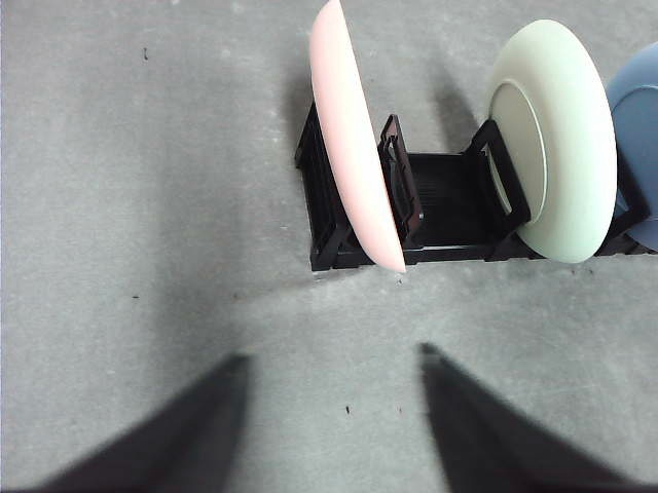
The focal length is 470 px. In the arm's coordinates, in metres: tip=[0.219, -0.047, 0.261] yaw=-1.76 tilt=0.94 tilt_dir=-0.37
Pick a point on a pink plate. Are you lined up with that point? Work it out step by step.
Pink plate: at (350, 135)
Spot straight below the gripper: (257, 470)
Offset right in the image ≈ 0.023 m
Offset up in the image ≈ 0.156 m
Image right, in the arm's axes = (cos(yaw), sin(yaw)) = (cos(-1.76), sin(-1.76)) = (-0.188, -0.982)
Image up, in the arm's axes = (-sin(yaw), cos(yaw)) = (0.982, -0.188)
Move = offset right * image right + offset up * image up = 0.023 * (-0.188, -0.982) + 0.156 * (0.982, -0.188) = (0.149, -0.052) m
New position = tip + move = (0.219, -0.047) + (0.149, -0.052) = (0.368, -0.099) m
Distance to move = sqrt(0.149^2 + (-0.052)^2) = 0.158 m
Lined up (within 0.02 m)? 0.158 >= 0.02, so no
